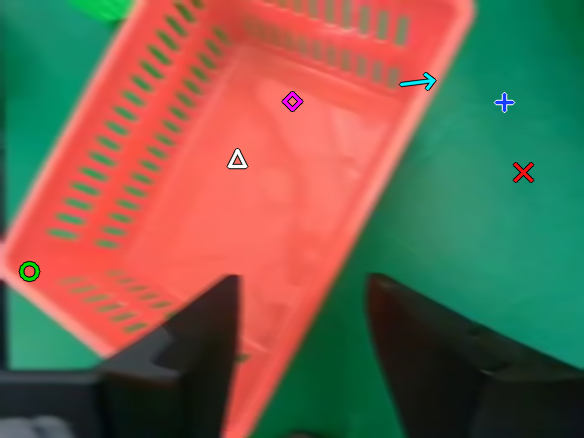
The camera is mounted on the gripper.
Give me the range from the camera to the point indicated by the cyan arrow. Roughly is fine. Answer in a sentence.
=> Its depth is about 12 centimeters.
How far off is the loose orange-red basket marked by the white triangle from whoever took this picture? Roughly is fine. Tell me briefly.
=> 19 centimeters or so.
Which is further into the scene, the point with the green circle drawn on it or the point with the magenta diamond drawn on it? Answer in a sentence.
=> That's the point with the magenta diamond drawn on it.
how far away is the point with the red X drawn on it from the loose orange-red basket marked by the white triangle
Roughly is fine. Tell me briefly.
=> Around 12 centimeters, point to point.
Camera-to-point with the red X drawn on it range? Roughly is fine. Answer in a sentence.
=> Its depth is about 17 centimeters.
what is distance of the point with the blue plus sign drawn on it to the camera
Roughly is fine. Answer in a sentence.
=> The camera is 17 centimeters from the point with the blue plus sign drawn on it.
